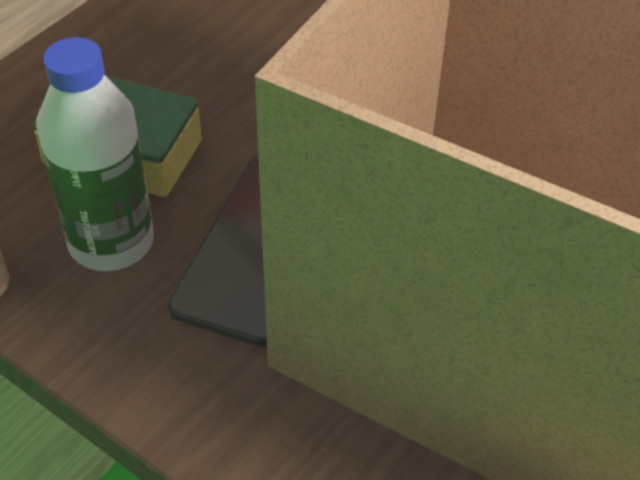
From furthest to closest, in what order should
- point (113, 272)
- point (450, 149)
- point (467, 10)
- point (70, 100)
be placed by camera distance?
point (113, 272) → point (467, 10) → point (70, 100) → point (450, 149)

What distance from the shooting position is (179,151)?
70.7cm

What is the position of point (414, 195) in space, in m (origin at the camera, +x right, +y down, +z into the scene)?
(0.040, -0.019, 0.454)

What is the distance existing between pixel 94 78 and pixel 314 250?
0.517 ft

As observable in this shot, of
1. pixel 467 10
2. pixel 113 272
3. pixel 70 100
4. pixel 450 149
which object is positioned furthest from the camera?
pixel 113 272

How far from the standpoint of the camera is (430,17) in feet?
2.00

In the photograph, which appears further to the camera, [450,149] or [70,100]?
[70,100]

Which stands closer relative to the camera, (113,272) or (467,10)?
(467,10)

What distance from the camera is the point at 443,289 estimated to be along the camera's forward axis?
488mm

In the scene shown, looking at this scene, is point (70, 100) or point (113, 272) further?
point (113, 272)

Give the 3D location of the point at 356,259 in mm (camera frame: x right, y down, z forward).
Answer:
(17, 9, 507)

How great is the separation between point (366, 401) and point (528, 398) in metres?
0.11

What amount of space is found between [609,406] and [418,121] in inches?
9.75

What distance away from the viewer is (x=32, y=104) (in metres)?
0.77

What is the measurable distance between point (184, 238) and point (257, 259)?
0.05 metres

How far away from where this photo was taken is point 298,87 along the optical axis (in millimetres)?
452

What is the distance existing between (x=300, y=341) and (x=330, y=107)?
17.9 cm

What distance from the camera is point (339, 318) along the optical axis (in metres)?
0.55

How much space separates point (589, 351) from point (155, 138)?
0.34 metres

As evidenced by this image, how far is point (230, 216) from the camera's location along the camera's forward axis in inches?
27.08

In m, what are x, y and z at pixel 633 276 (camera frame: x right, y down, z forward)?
(0.122, 0.014, 0.419)

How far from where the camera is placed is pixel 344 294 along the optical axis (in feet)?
1.75

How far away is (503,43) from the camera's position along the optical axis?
627mm
